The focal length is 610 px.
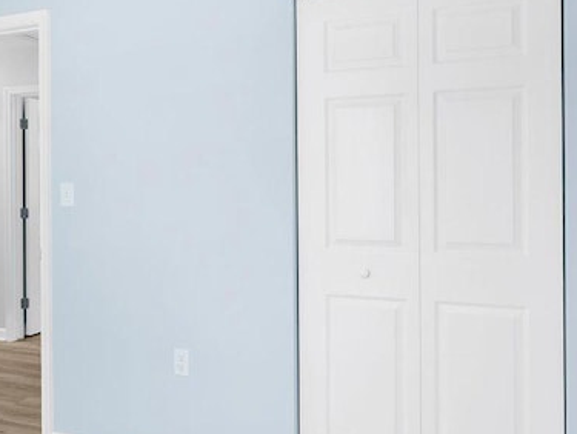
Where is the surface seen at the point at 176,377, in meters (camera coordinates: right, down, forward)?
(-0.51, 0.72, 2.71)

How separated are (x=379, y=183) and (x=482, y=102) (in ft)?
1.57

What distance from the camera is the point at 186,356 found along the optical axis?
2.68 meters

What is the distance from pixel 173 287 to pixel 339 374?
0.81 meters

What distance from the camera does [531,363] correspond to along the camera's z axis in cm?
230

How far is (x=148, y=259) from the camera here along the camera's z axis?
2741mm

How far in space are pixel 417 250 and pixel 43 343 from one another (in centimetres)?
187

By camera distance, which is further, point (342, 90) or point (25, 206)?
point (25, 206)

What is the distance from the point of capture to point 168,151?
2695mm

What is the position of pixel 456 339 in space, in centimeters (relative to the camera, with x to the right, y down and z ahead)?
(63, 46, 239)

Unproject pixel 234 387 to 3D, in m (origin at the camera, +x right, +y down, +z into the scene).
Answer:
(-0.24, 0.73, 2.62)

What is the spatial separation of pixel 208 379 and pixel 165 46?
58.8 inches

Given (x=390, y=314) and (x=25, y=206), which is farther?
(x=25, y=206)

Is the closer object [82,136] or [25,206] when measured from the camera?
[82,136]

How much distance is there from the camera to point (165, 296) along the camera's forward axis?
2.71 meters

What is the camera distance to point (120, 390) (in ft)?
9.18

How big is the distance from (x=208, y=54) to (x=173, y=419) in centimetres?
163

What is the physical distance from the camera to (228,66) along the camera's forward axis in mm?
2588

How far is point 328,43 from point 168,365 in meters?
1.56

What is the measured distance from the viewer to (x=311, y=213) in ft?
8.33

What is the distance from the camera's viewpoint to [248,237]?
2.59 meters
